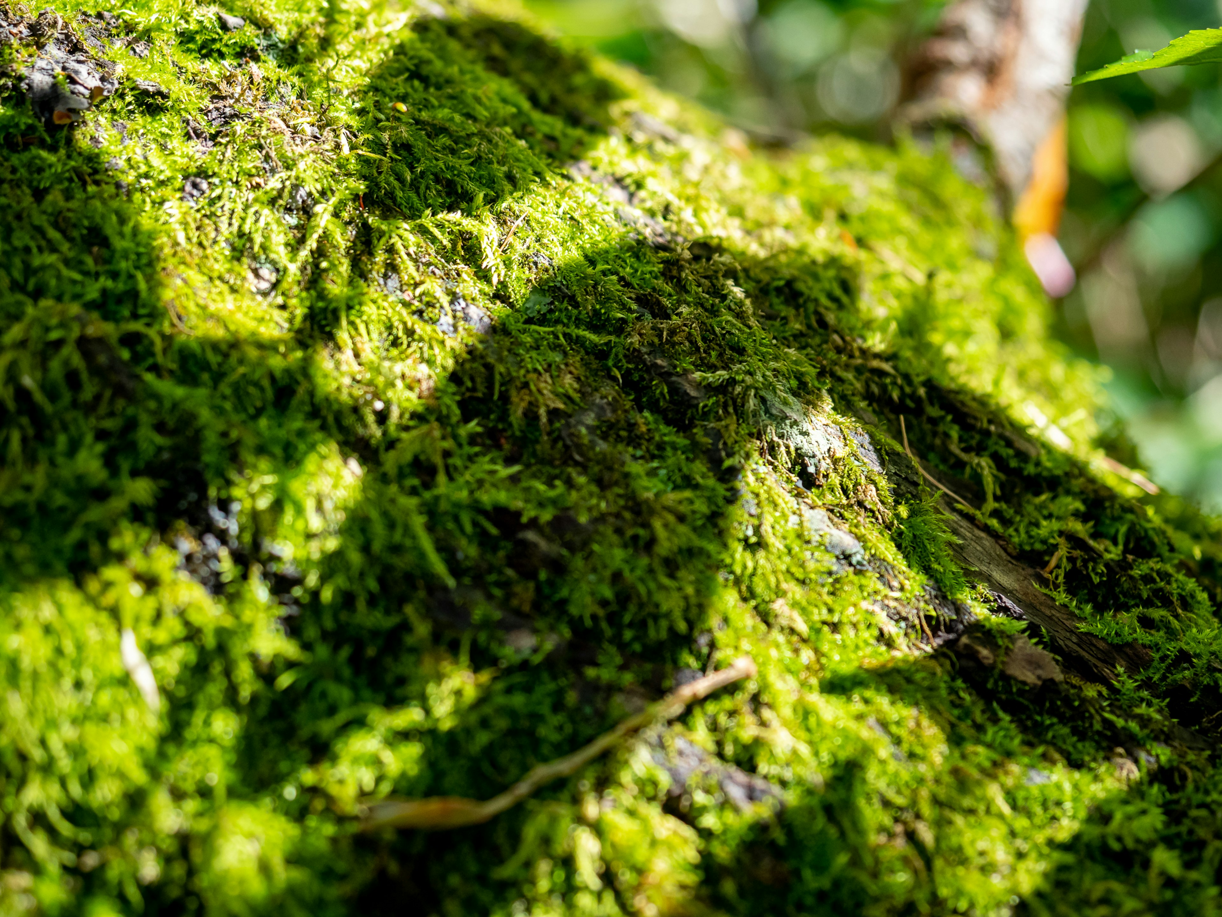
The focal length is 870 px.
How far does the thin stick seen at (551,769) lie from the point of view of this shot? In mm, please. around 168 millimetres
